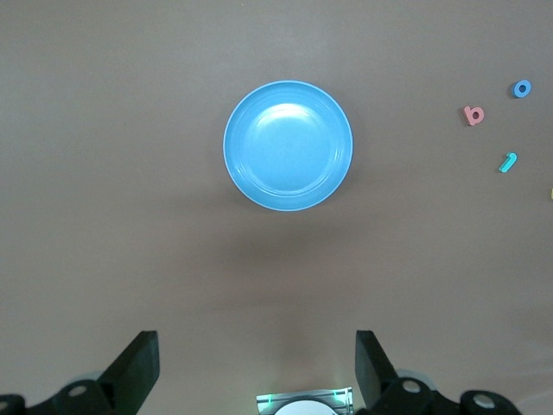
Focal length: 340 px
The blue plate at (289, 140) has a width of 19.7 cm.
